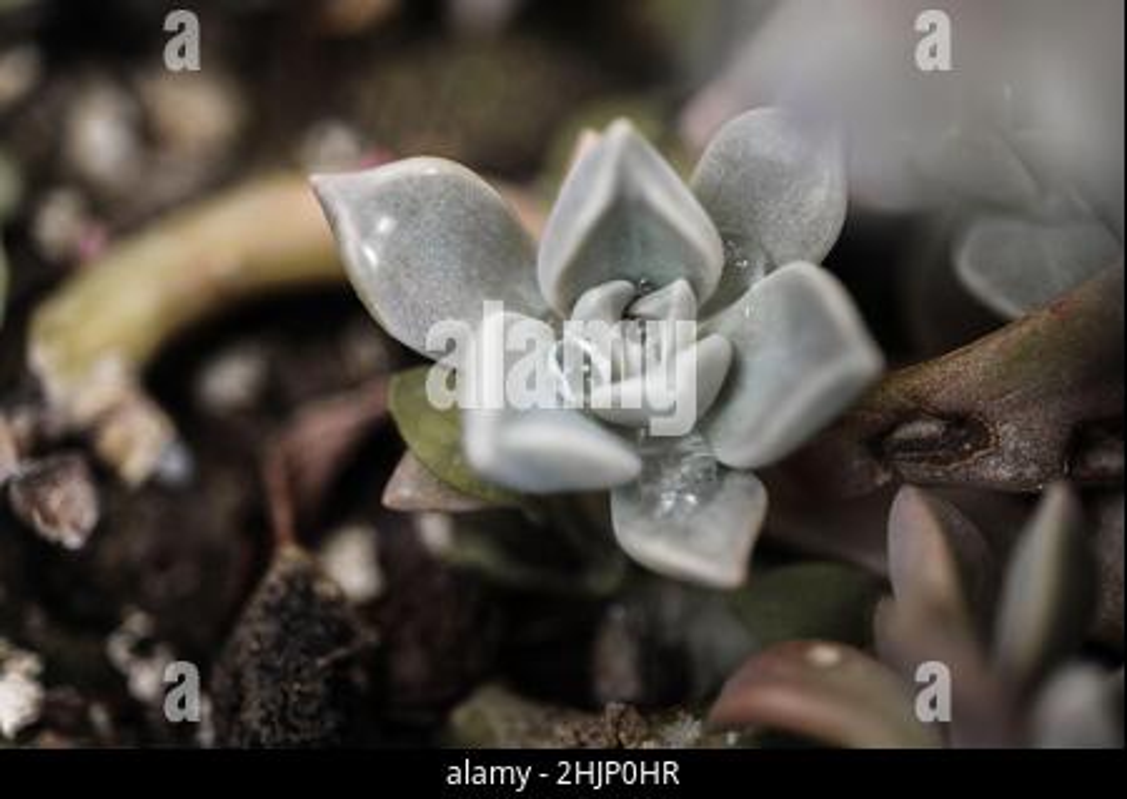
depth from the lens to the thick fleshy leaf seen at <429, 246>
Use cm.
Somewhere near 18.3 cm.
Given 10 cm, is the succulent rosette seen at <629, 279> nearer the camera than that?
nope
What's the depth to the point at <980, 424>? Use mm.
Depth: 181 mm.
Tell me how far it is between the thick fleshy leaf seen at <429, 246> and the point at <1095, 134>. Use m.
approx 0.056 m
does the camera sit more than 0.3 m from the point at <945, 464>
nope
